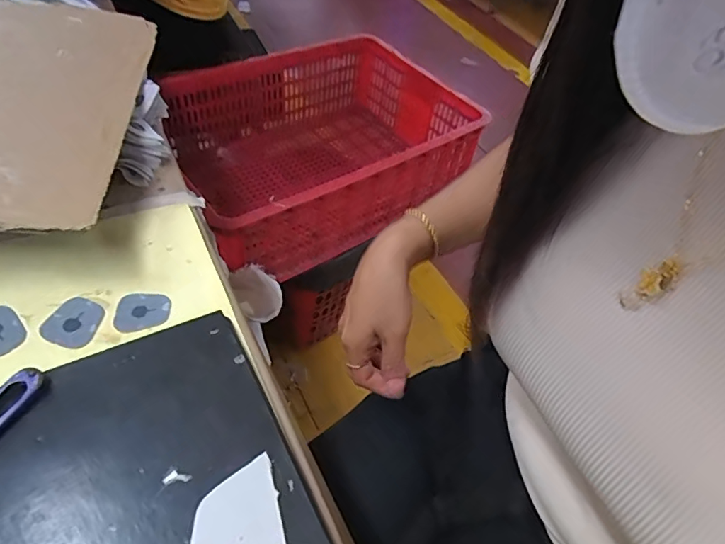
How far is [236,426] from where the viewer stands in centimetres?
30.4

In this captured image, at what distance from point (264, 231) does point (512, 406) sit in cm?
50.9

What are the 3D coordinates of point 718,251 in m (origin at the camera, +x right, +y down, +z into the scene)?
(0.133, -0.008, 0.189)

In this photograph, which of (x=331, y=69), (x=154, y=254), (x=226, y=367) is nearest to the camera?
(x=226, y=367)

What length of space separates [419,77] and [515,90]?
1.25m

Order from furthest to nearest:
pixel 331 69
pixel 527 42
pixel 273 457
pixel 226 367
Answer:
pixel 527 42, pixel 331 69, pixel 226 367, pixel 273 457

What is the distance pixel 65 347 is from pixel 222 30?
1.06m

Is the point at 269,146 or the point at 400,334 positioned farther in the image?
the point at 269,146

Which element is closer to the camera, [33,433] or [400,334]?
[33,433]

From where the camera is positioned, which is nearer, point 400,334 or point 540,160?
point 540,160

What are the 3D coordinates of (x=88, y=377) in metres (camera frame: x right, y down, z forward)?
(-0.167, 0.065, 0.308)

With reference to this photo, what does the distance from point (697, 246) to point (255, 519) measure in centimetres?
24.5

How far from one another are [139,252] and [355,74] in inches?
36.84

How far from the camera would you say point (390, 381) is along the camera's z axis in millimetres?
427

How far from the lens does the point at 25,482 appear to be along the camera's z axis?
26.8 centimetres

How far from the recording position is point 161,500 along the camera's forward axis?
0.27 metres

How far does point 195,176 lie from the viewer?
109.0cm

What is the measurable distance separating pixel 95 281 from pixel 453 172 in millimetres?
783

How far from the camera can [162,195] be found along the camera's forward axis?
45.5 centimetres

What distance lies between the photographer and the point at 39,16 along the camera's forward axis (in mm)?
497

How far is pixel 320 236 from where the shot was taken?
0.90 m

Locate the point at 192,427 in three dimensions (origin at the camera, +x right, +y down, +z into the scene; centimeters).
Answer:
(-10.2, 9.3, 30.2)

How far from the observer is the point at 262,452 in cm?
29.2
